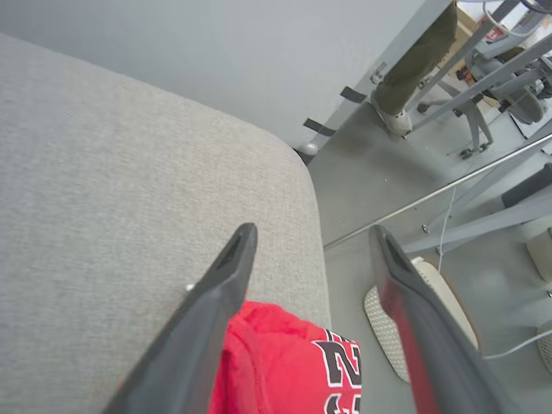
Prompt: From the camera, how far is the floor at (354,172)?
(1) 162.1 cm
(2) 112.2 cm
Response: 2

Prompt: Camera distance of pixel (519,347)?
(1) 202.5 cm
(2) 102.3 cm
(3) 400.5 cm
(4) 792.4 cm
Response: 2

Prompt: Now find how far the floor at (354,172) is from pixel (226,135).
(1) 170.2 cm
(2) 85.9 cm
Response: 2

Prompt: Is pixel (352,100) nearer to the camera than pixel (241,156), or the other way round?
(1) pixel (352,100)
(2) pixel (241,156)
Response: 2

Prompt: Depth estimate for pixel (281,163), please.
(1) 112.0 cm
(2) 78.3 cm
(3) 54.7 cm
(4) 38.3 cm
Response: 4

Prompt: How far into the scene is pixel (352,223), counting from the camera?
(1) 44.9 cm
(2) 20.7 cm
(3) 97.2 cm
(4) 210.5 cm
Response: 3

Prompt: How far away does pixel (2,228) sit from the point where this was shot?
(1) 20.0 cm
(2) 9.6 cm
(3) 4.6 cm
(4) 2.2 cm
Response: 1

